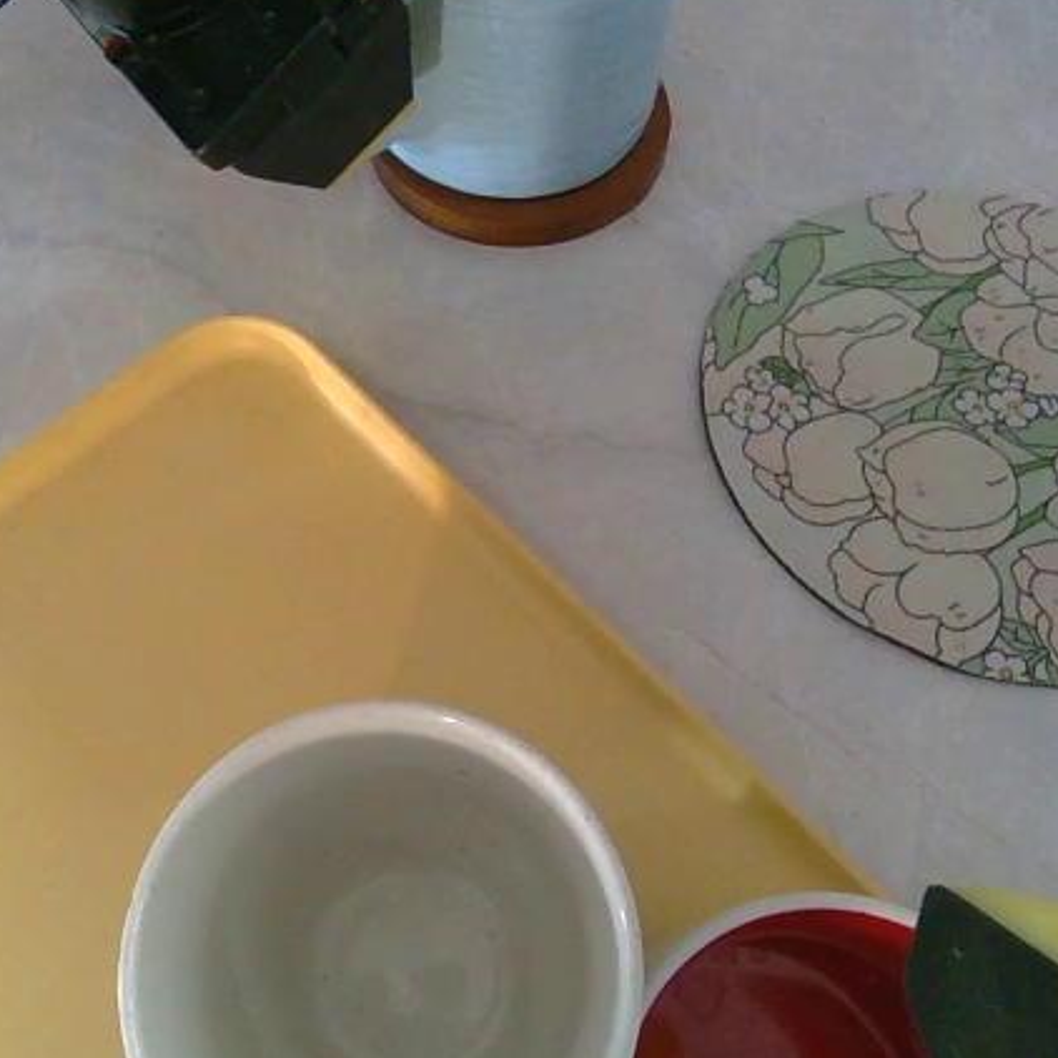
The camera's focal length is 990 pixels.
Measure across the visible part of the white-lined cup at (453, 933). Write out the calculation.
Physical span ≈ 8.2 cm
Edge pixels: (124, 933), (640, 933)
Span in pixels = 640 - 124 = 516 px
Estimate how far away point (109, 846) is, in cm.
26.5
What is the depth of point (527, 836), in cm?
19.0
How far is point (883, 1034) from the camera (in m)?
0.23
